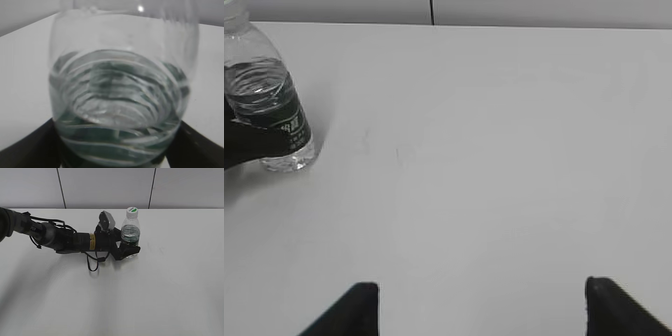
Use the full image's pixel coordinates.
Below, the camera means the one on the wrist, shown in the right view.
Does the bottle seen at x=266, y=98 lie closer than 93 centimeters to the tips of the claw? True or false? true
